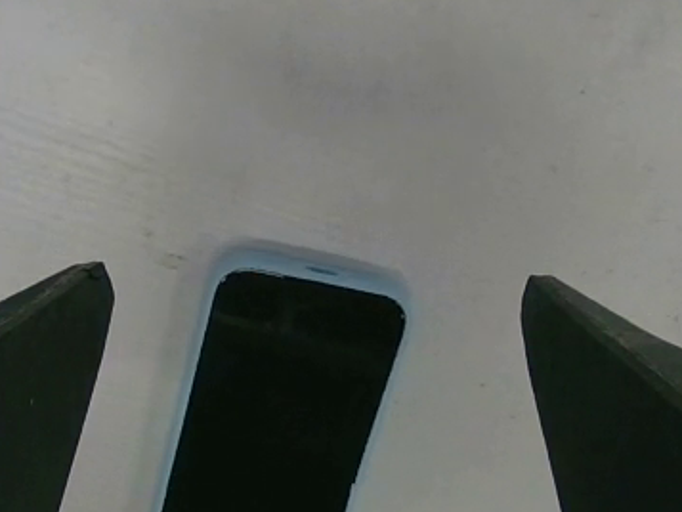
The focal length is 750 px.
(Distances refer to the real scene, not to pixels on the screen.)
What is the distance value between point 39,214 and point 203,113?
2.69 inches

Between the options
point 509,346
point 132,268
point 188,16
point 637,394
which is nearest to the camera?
point 637,394

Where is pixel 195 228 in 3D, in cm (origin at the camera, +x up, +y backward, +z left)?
(1.0, -27.0, 5.2)

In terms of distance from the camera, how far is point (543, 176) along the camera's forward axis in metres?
0.28

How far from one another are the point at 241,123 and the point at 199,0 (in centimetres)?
4.3

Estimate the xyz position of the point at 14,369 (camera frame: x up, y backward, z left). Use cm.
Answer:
(-1.6, -10.9, 4.7)

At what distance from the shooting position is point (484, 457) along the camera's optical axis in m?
0.32

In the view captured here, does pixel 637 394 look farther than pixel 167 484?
No

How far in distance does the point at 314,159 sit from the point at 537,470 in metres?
0.17

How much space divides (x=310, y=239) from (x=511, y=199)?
76 mm

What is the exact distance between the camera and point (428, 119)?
10.48 inches

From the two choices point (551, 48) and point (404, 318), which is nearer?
point (551, 48)

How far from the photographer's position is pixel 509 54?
262 mm

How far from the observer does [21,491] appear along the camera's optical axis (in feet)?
0.37

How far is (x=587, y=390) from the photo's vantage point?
11.3 centimetres

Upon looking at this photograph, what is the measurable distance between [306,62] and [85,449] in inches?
6.79

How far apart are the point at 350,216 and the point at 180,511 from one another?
0.14 metres

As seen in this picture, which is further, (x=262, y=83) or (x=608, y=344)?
(x=262, y=83)

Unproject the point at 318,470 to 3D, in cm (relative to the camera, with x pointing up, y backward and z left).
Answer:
(-8.5, -30.4, 0.9)

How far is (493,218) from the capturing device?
0.924ft

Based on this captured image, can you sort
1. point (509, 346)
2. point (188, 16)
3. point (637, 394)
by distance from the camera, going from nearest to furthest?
point (637, 394) < point (188, 16) < point (509, 346)

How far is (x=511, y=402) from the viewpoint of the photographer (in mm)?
309

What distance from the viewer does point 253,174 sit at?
0.27 meters
